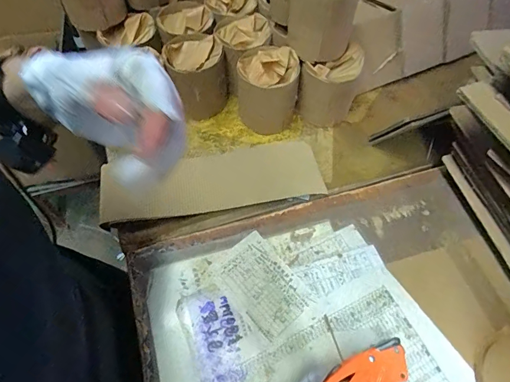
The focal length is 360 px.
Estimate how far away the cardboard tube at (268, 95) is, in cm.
66.5
